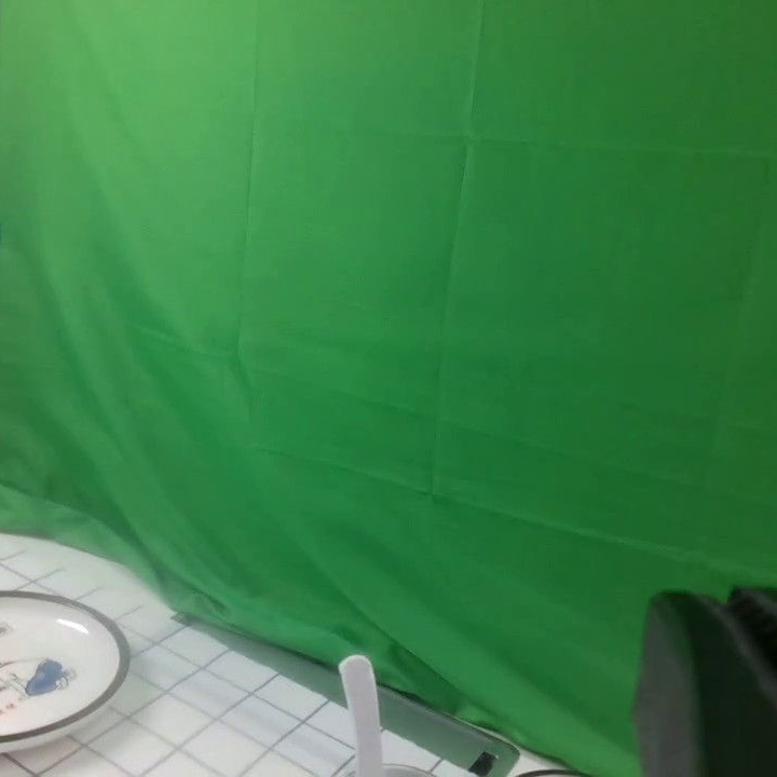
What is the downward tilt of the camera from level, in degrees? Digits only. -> 16
